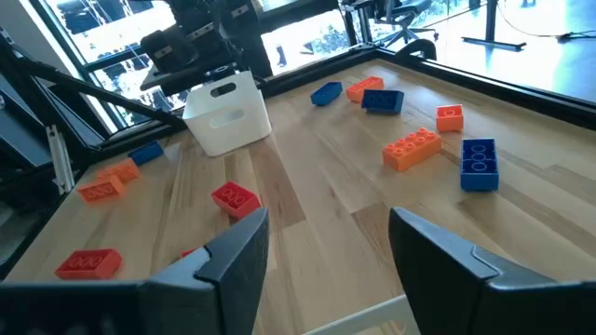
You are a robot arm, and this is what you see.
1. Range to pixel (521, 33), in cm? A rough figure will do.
The depth is 303 cm.
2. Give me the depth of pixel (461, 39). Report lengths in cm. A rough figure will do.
It's 342 cm away.
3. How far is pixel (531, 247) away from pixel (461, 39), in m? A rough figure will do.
Close to 3.88 m.
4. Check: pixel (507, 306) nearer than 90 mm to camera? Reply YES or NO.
YES
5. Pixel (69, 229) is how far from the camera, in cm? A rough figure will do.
It's about 46 cm away.
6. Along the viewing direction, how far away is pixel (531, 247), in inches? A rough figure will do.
The camera is 9 in from pixel (531, 247).
